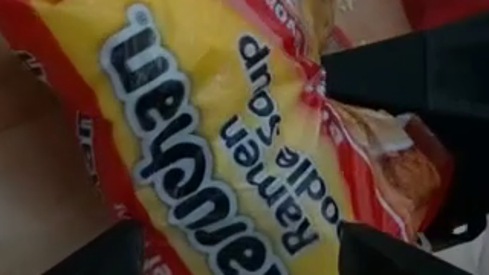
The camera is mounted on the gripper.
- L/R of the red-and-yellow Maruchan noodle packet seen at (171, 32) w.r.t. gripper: left
